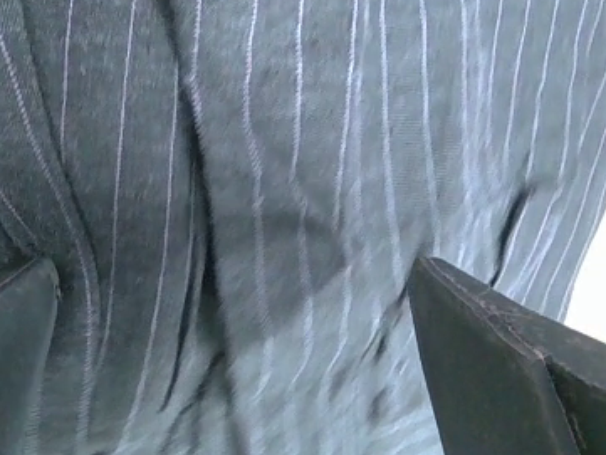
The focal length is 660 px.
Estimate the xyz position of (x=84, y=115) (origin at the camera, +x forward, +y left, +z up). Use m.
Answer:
(0.130, 0.045, 0.023)

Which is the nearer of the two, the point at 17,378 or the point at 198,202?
the point at 17,378

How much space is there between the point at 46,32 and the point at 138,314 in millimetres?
68

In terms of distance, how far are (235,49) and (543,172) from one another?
136 mm

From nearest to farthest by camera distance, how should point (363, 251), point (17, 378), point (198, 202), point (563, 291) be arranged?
point (17, 378) < point (198, 202) < point (363, 251) < point (563, 291)

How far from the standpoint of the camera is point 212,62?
142 mm

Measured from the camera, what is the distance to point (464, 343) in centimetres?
12.0

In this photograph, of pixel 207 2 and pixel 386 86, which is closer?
pixel 207 2

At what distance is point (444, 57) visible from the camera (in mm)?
186

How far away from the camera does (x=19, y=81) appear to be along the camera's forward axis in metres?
0.119

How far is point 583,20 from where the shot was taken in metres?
0.220

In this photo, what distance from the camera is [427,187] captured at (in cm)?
20.4

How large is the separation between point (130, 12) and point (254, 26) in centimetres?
2.8

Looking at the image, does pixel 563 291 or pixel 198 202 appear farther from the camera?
pixel 563 291

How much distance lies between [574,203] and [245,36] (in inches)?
6.42

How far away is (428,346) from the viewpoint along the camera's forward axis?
0.143 meters

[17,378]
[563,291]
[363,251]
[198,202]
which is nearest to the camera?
[17,378]

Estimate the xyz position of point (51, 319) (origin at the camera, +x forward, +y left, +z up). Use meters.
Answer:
(0.138, 0.054, -0.020)

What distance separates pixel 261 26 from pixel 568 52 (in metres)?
0.124

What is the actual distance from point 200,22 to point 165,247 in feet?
0.172

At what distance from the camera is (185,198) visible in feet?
0.500

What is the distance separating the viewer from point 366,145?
184mm

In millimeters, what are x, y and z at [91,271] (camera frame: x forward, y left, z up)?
(143, 47, -10)
